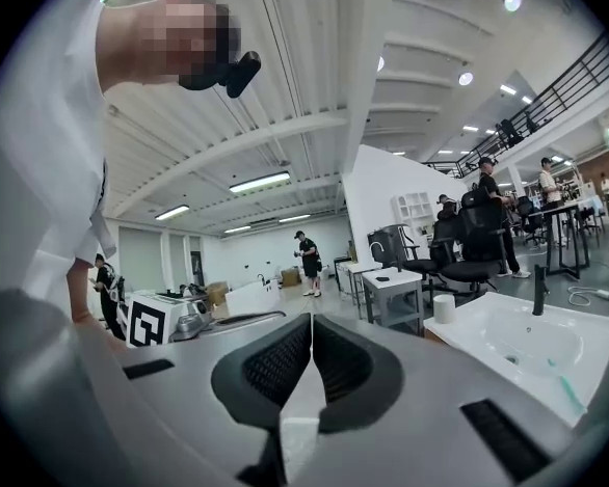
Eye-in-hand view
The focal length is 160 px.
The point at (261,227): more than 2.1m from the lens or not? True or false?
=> true
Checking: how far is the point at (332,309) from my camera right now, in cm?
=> about 281.9cm
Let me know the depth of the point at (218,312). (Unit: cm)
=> about 371.0cm
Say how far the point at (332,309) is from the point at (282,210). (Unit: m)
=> about 3.277m
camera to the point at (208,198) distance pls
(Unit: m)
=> about 3.472m
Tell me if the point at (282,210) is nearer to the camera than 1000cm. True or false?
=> true
